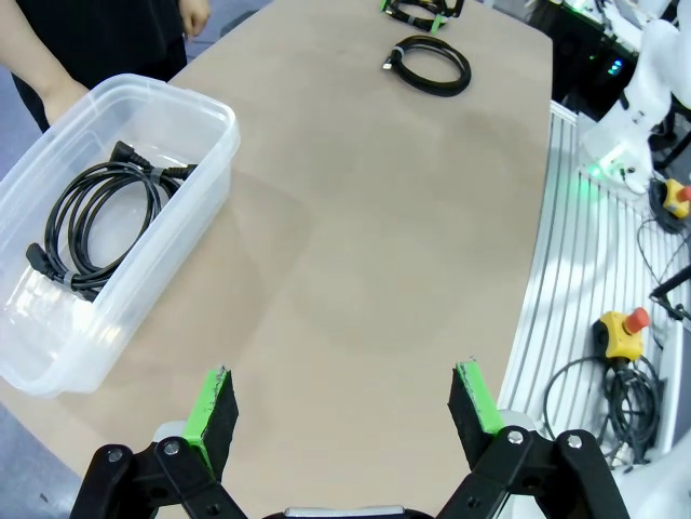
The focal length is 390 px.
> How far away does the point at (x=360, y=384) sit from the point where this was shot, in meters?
0.38 meters
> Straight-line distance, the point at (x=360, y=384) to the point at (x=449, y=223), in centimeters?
23 centimeters
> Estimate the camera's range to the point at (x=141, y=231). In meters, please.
0.38 meters
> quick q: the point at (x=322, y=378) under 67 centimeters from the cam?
yes
